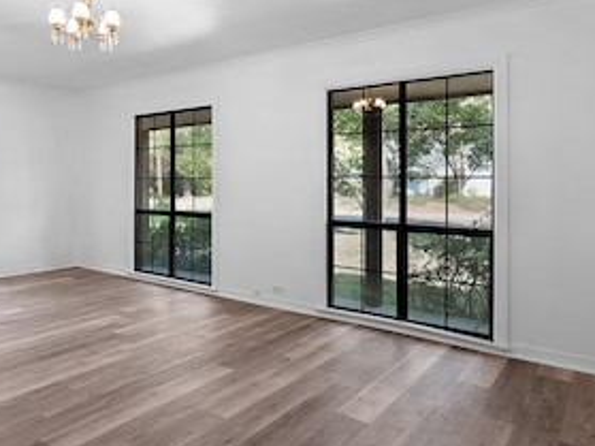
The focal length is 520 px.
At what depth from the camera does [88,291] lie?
5.97 m

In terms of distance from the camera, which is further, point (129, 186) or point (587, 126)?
point (129, 186)

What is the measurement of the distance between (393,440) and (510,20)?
3.23 meters

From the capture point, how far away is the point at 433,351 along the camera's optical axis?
444 centimetres

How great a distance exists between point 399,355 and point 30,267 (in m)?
5.29

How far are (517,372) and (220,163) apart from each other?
11.5ft

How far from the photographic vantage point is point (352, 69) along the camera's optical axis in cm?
501

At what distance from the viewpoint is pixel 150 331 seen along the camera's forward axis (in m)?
4.49

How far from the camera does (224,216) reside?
5.98m

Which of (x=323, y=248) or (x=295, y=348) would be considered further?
(x=323, y=248)

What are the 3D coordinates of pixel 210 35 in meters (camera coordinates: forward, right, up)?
(4.72, -0.86, 1.77)

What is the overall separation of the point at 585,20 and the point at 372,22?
151 cm

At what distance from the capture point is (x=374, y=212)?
510cm

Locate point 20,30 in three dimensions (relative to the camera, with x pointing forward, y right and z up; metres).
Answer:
(4.25, -2.54, 1.75)

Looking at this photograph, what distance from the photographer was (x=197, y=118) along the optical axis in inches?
246

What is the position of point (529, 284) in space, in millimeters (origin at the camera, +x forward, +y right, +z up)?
(4361, 1681, -447)

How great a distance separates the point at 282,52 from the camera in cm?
540

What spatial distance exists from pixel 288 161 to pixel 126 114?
276cm

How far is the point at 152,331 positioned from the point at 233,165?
7.17 feet

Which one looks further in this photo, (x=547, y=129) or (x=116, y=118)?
(x=116, y=118)

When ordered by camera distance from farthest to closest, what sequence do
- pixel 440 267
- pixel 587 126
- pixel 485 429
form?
1. pixel 440 267
2. pixel 587 126
3. pixel 485 429

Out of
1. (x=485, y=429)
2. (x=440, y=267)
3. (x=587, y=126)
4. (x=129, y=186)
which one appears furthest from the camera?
(x=129, y=186)

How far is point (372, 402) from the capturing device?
3.36 metres
